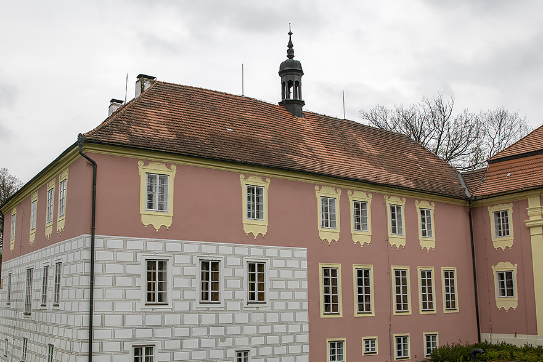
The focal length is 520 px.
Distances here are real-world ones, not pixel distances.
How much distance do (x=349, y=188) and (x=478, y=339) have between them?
1000 cm

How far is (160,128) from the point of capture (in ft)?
57.8

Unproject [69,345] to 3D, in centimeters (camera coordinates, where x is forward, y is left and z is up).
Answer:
(1471, 598, -487)

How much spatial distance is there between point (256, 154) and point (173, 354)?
7822mm

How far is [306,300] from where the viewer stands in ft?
62.8

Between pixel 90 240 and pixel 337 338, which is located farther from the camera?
pixel 337 338

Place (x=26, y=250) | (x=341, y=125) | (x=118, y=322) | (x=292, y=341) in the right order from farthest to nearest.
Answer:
(x=341, y=125)
(x=26, y=250)
(x=292, y=341)
(x=118, y=322)

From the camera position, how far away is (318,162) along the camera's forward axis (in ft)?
70.0

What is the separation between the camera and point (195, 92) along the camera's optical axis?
70.1 feet

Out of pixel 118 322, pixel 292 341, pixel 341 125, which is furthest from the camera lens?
pixel 341 125

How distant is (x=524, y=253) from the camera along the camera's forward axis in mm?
23693

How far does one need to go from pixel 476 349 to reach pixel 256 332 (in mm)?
10245

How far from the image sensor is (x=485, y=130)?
130ft

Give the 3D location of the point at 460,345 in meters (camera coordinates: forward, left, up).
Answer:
(23.26, -8.41, -7.35)

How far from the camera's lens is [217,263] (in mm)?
17171

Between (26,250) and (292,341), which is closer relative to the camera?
(292,341)

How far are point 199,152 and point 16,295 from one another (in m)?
11.5

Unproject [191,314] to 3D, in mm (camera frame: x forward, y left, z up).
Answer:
(16089, 2551, -4263)

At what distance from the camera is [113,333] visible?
14.6 meters

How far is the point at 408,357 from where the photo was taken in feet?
71.7

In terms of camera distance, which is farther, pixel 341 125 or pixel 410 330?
pixel 341 125

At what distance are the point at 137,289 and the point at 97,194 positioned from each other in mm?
3109

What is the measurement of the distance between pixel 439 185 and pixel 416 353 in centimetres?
813
